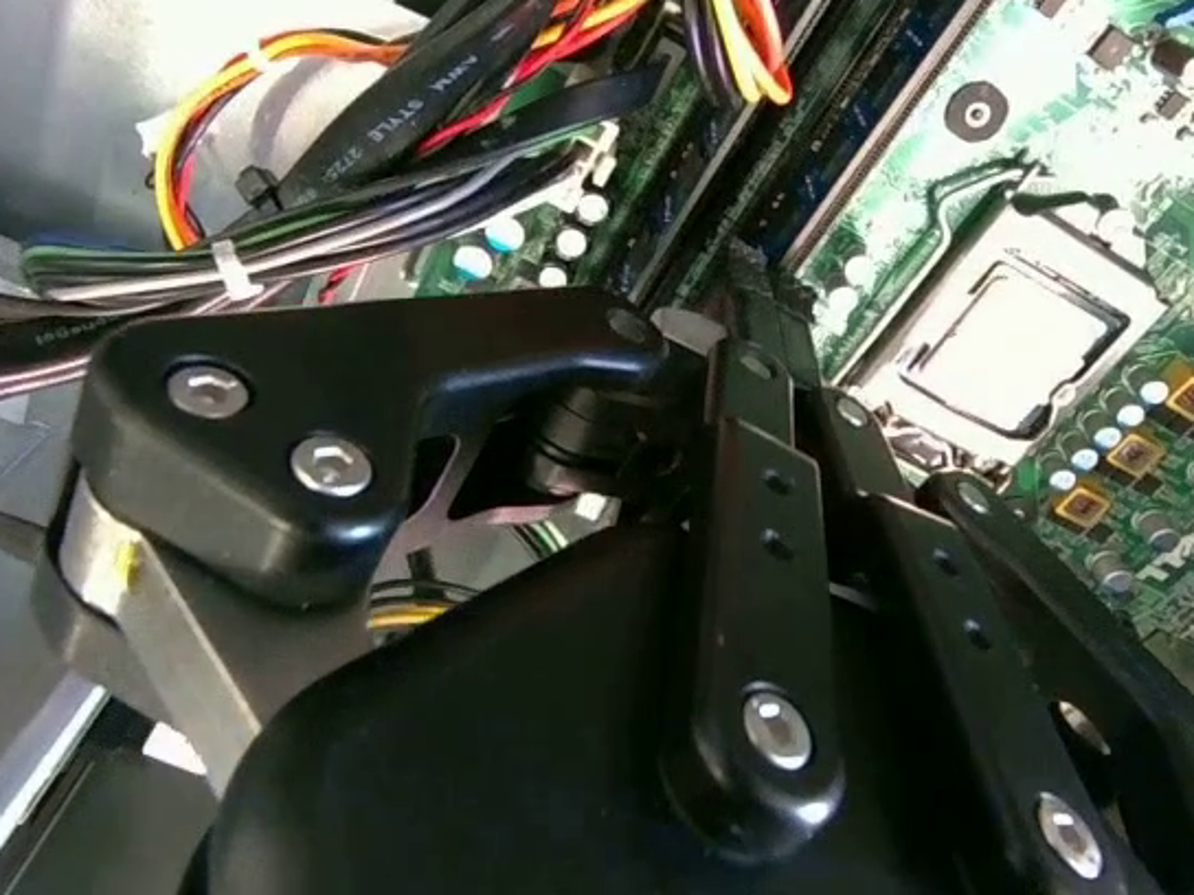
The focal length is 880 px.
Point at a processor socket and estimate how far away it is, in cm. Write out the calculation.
Location: (1028, 312)
Edge pixels: (916, 425), (1096, 242)
Apparent span = √((1096 - 916)² + (425 - 242)²) = 257 px
True span ≈ 5.4 cm
Distance from the camera = focal length × true span / apparent span = 880 × 5.4 / 257 = 18.5 cm
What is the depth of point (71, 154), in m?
0.194
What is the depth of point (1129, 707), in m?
0.093
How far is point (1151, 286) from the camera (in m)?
0.182
